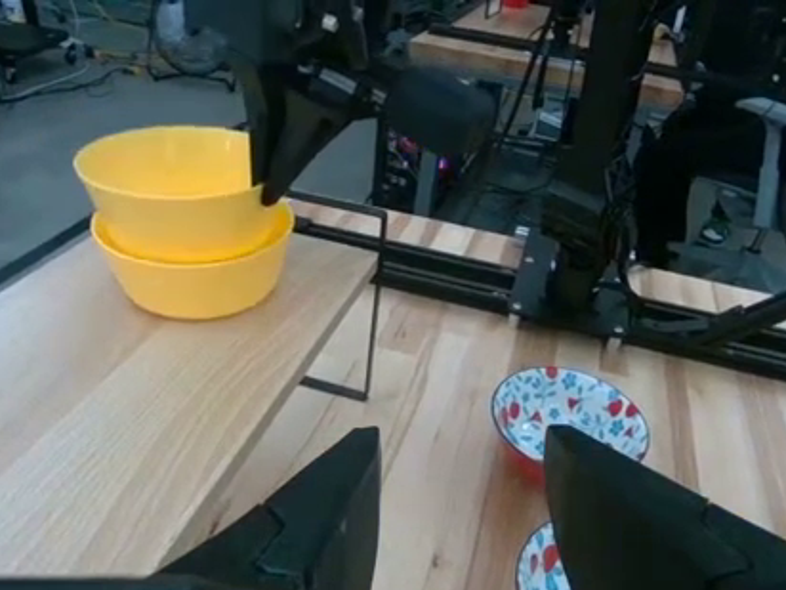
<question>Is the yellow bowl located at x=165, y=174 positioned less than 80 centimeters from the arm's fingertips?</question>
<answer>yes</answer>
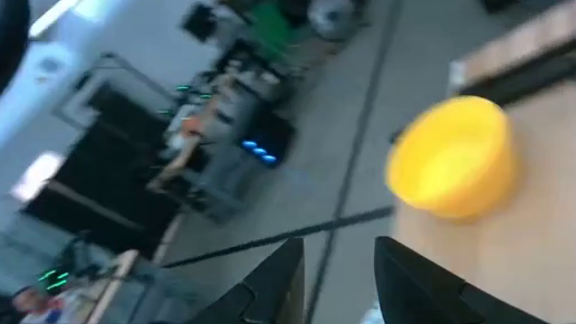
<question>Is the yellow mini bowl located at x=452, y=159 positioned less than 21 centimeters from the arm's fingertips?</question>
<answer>no</answer>
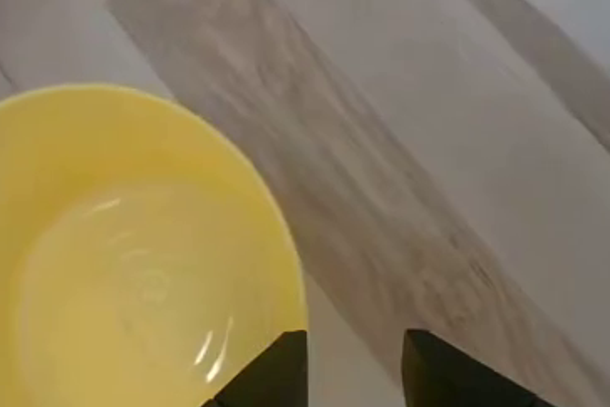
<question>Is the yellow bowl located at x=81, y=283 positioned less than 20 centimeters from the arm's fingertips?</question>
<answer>yes</answer>
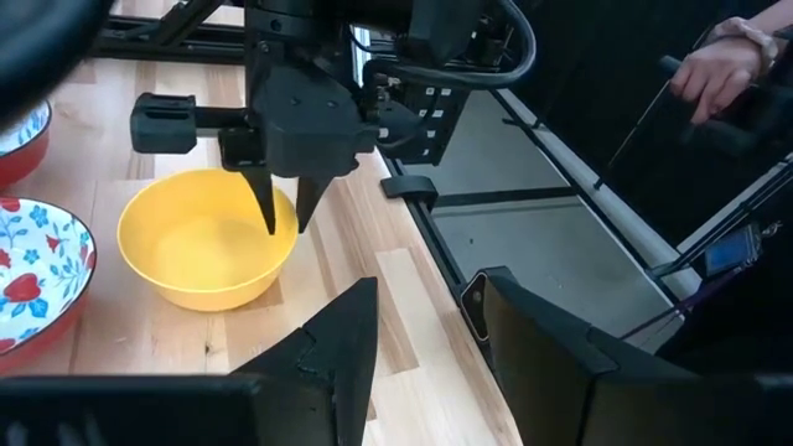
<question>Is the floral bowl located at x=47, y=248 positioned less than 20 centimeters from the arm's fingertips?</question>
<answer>no</answer>
